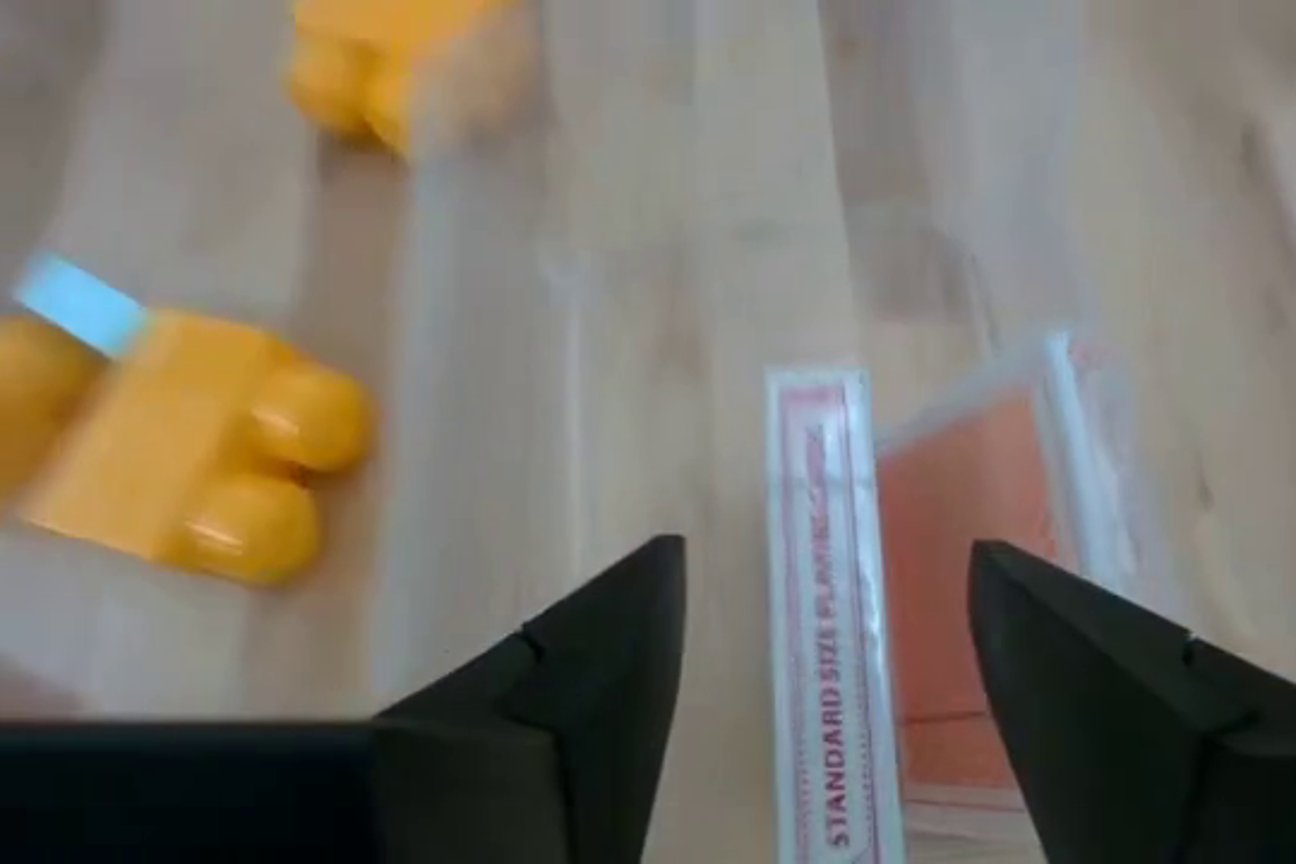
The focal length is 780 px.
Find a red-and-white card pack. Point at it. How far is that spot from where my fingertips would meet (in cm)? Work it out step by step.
Where the fingertips would meet: at (830, 568), depth ≈ 10.9 cm
Red-and-white card pack: at (824, 630), depth ≈ 12.9 cm
Forward = object depth − fingertip depth = 12.9 − 10.9 = 2.0 cm
Right of the fingertips ≈ 0.1 cm
Down from the fingertips ≈ 1.4 cm
Distance = √(forward² + right² + down²) = √(2.0² + 0.1² + 1.4²) = 2.4 cm
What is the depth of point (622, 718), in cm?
7.5
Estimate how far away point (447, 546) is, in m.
0.213
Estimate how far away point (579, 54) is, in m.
0.270
